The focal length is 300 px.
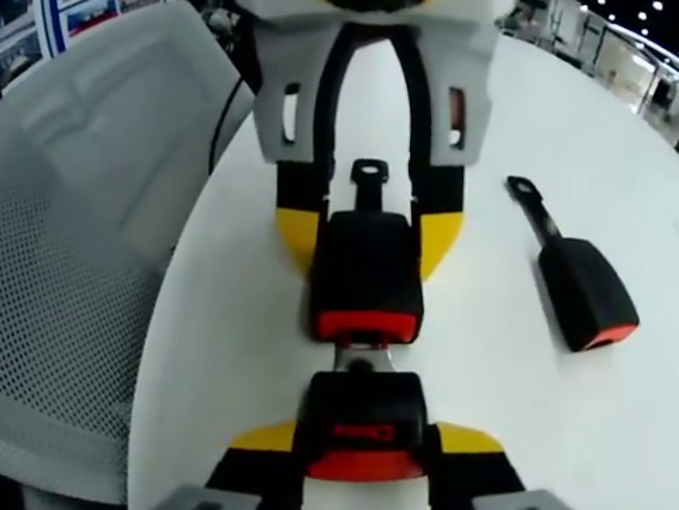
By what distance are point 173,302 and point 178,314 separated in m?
0.01

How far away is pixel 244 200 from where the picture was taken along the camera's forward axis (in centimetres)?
21.2

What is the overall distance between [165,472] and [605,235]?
0.35 metres

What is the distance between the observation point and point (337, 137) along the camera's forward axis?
262 mm

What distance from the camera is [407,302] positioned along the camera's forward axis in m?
0.12

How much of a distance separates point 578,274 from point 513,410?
0.09m

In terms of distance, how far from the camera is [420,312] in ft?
0.40

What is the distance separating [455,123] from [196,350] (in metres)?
0.17

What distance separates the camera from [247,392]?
127mm

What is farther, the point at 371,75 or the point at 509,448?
the point at 371,75

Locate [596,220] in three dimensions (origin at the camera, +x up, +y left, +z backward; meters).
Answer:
(0.042, -0.230, -0.195)

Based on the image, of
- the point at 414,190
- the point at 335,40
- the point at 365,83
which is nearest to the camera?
the point at 335,40

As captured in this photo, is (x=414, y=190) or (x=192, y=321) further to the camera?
(x=192, y=321)

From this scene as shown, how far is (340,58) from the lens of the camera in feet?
0.33

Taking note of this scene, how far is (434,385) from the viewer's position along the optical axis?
0.411 ft

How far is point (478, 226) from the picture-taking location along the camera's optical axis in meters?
0.19

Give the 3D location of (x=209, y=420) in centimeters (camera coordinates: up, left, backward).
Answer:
(-7.7, 6.5, -11.8)

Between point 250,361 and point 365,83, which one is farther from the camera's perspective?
point 365,83

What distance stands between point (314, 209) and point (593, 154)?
40.0cm

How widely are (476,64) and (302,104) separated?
0.226 ft

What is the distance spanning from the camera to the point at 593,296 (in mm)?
119

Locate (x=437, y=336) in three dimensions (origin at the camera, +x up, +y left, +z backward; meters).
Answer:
(-0.040, -0.050, -0.141)

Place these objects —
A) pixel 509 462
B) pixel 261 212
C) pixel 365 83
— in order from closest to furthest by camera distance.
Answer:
1. pixel 509 462
2. pixel 261 212
3. pixel 365 83
